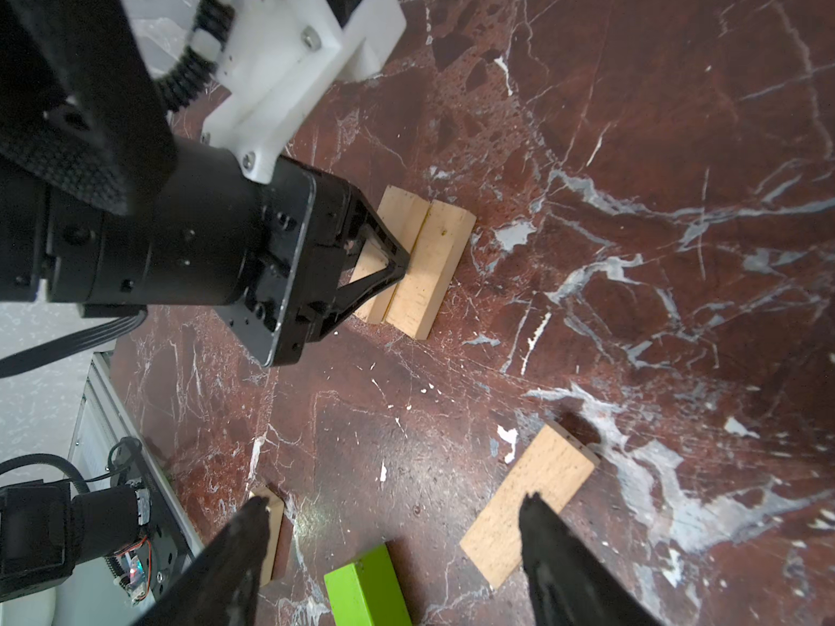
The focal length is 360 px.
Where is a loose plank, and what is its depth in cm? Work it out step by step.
Position in the image: (540, 461)
Edge pixels: (475, 566), (575, 439)
Apparent size = sqrt((575 - 475)^2 + (566 - 439)^2) = 162 px
Physical size ≈ 7.8 cm
Depth = focal length * physical size / apparent size = 360 * 7.8 / 162 = 17.3 cm
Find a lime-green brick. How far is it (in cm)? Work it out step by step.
Position in the image: (367, 590)
Edge pixels: (330, 606), (399, 584)
Apparent size = sqrt((399 - 330)^2 + (606 - 584)^2) = 72 px
Physical size ≈ 4.1 cm
Depth = focal length * physical size / apparent size = 360 * 4.1 / 72 = 20.5 cm
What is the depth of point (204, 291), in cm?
12.9
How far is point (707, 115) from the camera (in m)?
0.154
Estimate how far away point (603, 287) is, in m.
0.171
